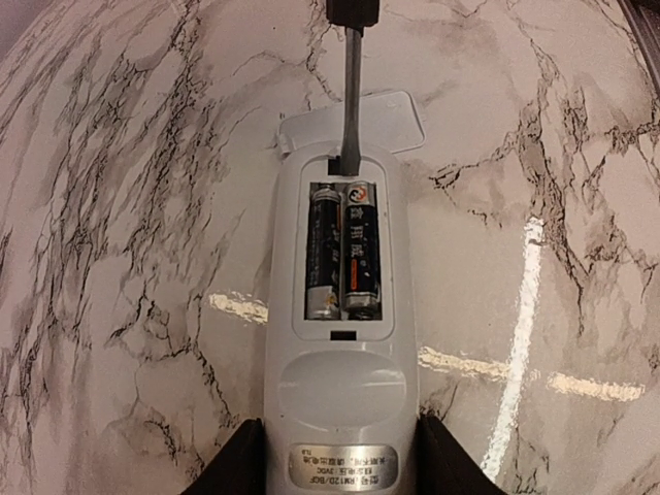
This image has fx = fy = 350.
The range from the camera to the spot at [160, 292] is 13.2 centimetres.
Seen from the camera, the spot at [591, 282] lies at a depth of 11.0 centimetres.
The spot at [428, 480] sits 7.3 centimetres from the camera.
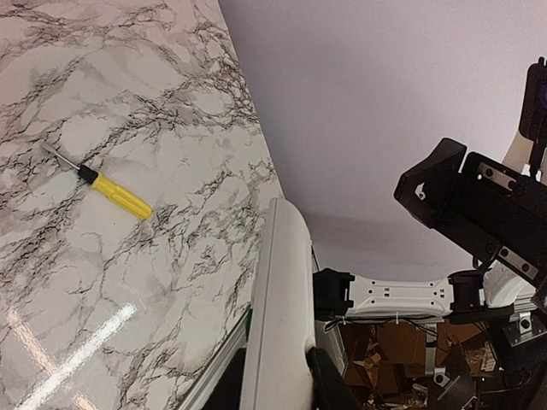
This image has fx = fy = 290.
The range from the camera to the spot at [516, 137] is 15.2 centimetres.
Seen from the camera, the spot at [179, 19] lies at a depth of 39.5 centimetres.
The spot at [442, 182] sits 17.6 centimetres from the camera.
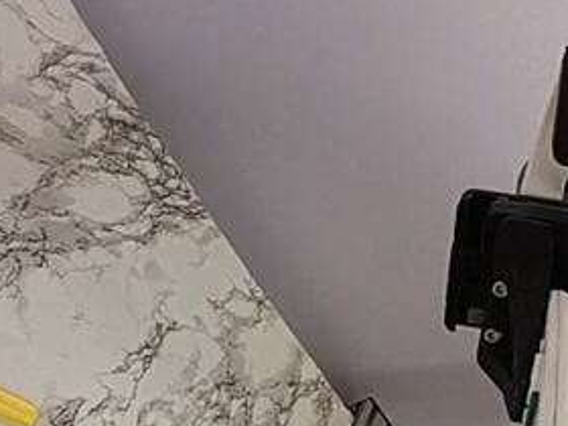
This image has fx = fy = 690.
The range from the camera to the spot at [404, 63] is 67.1 centimetres.
Seen from the camera, the spot at [538, 116] lies at a depth of 63.7 centimetres.
The spot at [416, 126] sits 68.2 centimetres from the camera.
